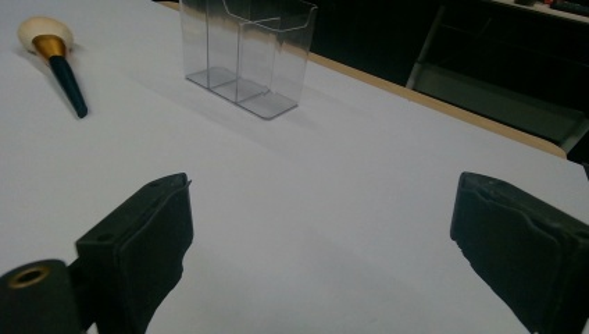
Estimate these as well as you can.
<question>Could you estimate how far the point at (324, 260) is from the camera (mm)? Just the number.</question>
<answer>189</answer>
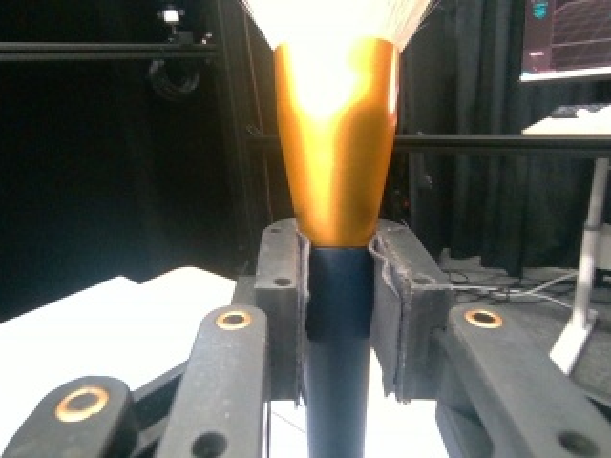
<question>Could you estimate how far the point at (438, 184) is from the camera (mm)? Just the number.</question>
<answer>1930</answer>
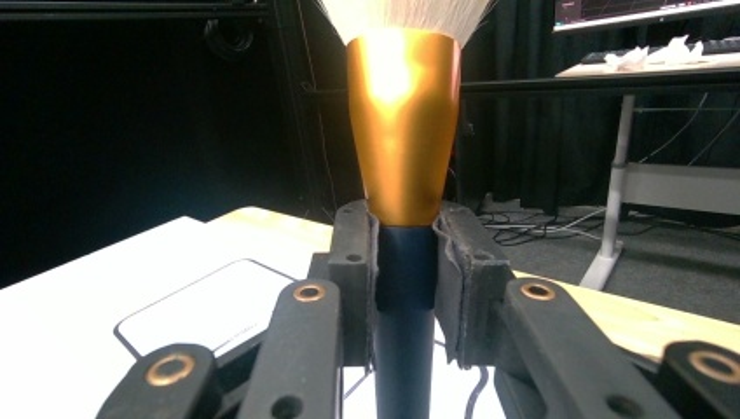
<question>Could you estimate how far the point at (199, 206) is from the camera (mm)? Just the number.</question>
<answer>1297</answer>
